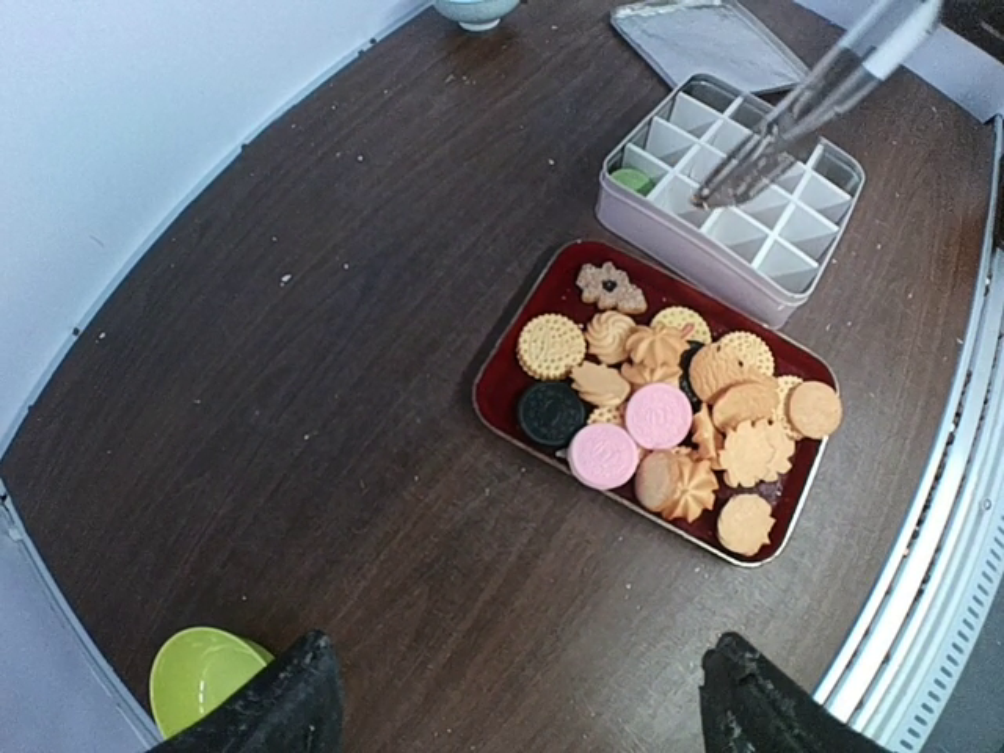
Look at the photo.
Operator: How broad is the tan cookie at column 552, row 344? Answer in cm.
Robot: around 4.9 cm
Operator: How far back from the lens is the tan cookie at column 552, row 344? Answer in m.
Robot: around 0.368 m
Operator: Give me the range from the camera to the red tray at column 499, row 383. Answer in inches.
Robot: around 14.4 in
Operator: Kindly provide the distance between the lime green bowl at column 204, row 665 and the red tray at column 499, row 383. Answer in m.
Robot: around 0.298 m
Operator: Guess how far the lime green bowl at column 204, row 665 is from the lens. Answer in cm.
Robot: around 29.7 cm
